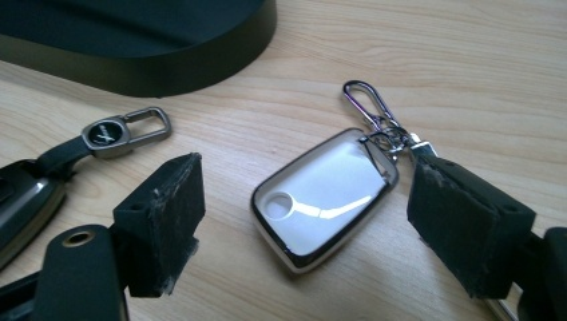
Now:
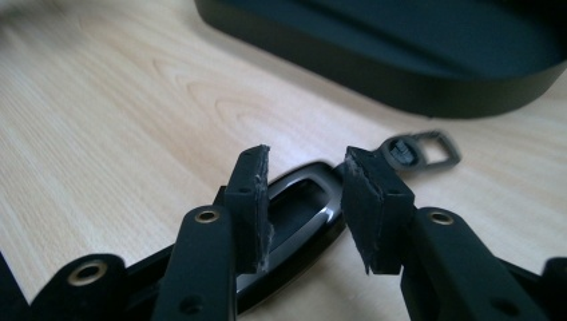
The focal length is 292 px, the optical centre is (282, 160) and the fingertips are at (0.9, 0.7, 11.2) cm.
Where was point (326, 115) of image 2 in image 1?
[63, 115]
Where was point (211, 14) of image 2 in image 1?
out of view
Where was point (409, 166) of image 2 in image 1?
[110, 144]
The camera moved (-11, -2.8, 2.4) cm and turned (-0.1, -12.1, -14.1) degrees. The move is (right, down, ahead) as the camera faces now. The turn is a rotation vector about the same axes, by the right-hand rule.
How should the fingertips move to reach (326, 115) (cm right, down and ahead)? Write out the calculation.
Same point in image 1: (63, 115)
Lens distortion: small
With the camera's turn undone = (63, 115) rotated by (0.1, 12.1, 14.1) degrees = (162, 81)
Parallax in x = 162 − 326 = -164 px
Pixels from centre = 162 − 282 = -120 px
Depth = (focal length × move right − pixels from centre × move ahead) / parallax = (292 × (-11) − (-120) × 2.4) / (-164) = (-3212 − (-288)) / (-164) = -2924 / (-164) = 17.8 cm
Right of the camera = (x − centre x) × depth / focal length = (326 − 282) × 17.8 / 292 = 2.7 cm
Down from the camera = (y − centre y) × depth / focal length = (115 − 160) × 17.8 / 292 = -2.7 cm
Offset = (right, down, depth) − fingertips = (2.7, -2.7, 17.8) − (0.9, 0.7, 11.2) = (1.8, -3.4, 6.6) cm
Would closing now pinch that exact spot? no
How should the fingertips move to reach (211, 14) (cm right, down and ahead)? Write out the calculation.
Same point in image 1: out of view, so can't triangulate
Estimated depth ≈ 22.7 cm
Right of the camera ≈ -5.6 cm
Down from the camera ≈ -11.5 cm
Offset = (right, down, depth) − fingertips = (-5.6, -11.5, 22.7) − (0.9, 0.7, 11.2) = (-6.5, -12.2, 11.5) cm
Would closing now pinch that exact spot? no
